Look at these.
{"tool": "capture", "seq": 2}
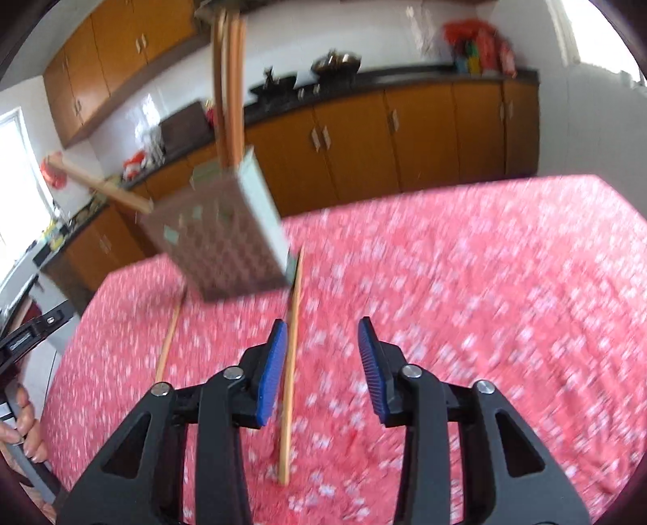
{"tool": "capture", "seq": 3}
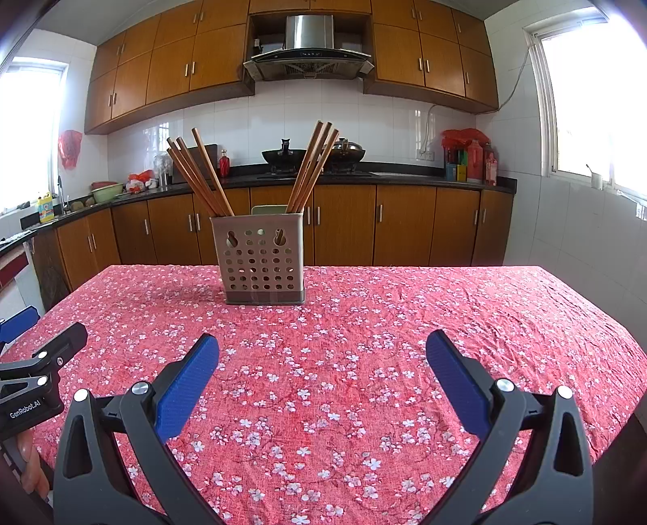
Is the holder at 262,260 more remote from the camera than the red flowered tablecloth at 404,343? yes
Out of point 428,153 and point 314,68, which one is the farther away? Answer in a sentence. Of point 428,153 and point 314,68, the more distant from the viewpoint is point 428,153.
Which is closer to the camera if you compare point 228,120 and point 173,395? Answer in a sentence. Of point 228,120 and point 173,395, the lower depth value goes to point 173,395.
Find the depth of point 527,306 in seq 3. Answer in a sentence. Point 527,306 in seq 3 appears at a camera distance of 13.9 in.
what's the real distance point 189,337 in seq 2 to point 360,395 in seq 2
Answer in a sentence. Point 189,337 in seq 2 and point 360,395 in seq 2 are 8.2 in apart.
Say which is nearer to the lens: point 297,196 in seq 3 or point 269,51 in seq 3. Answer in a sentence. Comparing how far point 297,196 in seq 3 and point 269,51 in seq 3 are from the camera, the nearer is point 297,196 in seq 3.
